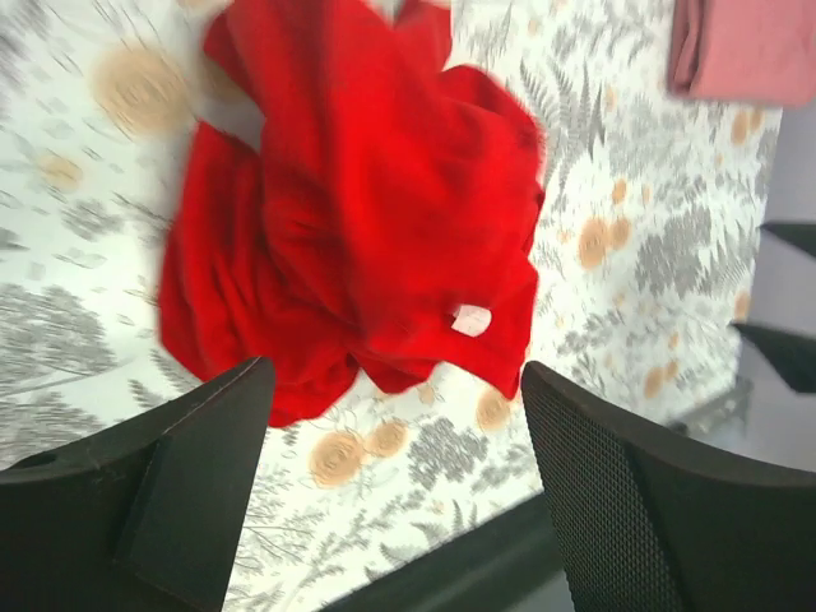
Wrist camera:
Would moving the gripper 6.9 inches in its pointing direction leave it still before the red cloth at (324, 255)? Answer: No
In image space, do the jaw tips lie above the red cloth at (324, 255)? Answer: No
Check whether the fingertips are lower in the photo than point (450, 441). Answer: No
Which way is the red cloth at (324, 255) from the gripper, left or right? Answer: left
